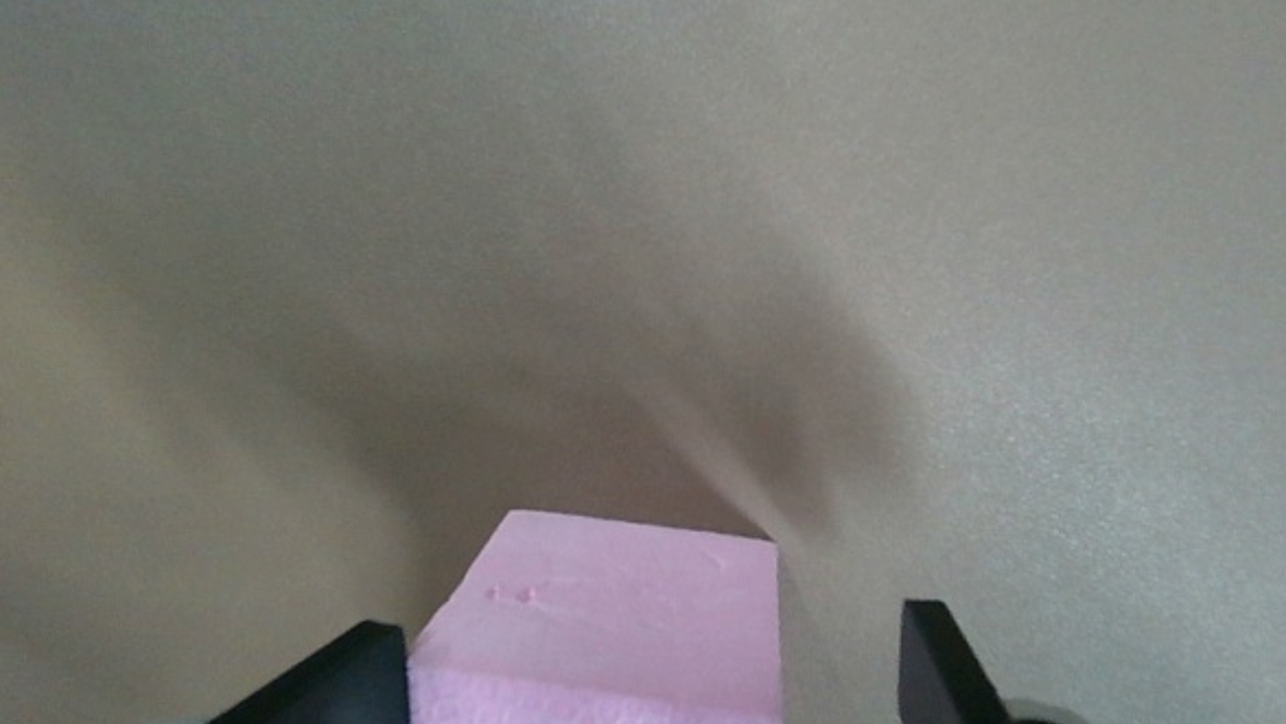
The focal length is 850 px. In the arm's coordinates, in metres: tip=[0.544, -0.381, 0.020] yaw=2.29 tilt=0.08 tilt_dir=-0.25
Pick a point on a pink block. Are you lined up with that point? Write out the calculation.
Pink block: pixel (595, 679)
Going straight down, the gripper lands at: (653, 642)
Offset right in the picture ≈ -0.005 m
Offset up in the picture ≈ 0.011 m (as if seen from straight overhead; perspective puts the point's pixel below the landing spot)
Picture right, in the arm's axes = (cos(yaw), sin(yaw)) = (cos(2.29), sin(2.29)) = (-0.659, 0.752)
Picture up, in the arm's axes = (-sin(yaw), cos(yaw)) = (-0.752, -0.659)
Move = offset right * picture right + offset up * picture up = -0.005 * (-0.659, 0.752) + 0.011 * (-0.752, -0.659) = (-0.005, -0.011) m
New position = tip + move = (0.544, -0.381) + (-0.005, -0.011) = (0.539, -0.392) m
Length of the move = sqrt((-0.005)^2 + (-0.011)^2) = 0.012 m
Lined up (within 0.02 m)? 0.012 < 0.02, so yes
